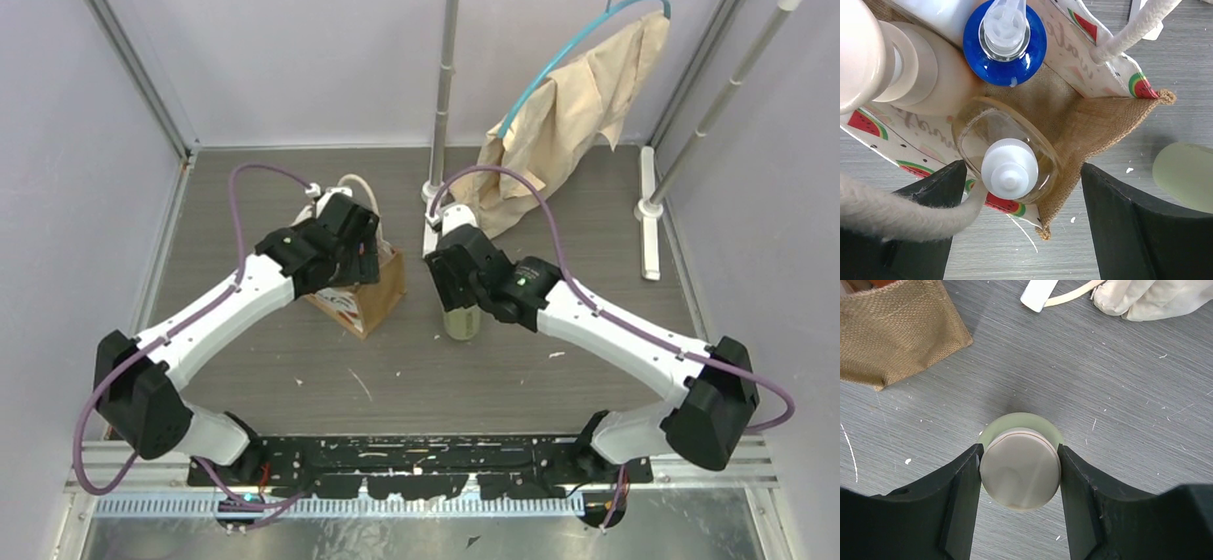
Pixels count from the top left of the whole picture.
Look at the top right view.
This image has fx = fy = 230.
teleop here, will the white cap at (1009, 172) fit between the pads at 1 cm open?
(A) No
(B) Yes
A
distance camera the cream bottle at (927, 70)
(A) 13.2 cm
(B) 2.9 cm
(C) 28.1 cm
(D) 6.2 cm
A
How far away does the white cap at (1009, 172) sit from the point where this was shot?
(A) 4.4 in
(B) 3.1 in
A
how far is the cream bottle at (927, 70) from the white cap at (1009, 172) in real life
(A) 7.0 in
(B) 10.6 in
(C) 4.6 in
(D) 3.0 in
D
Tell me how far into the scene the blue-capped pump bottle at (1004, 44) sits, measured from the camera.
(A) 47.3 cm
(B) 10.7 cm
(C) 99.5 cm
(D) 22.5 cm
B
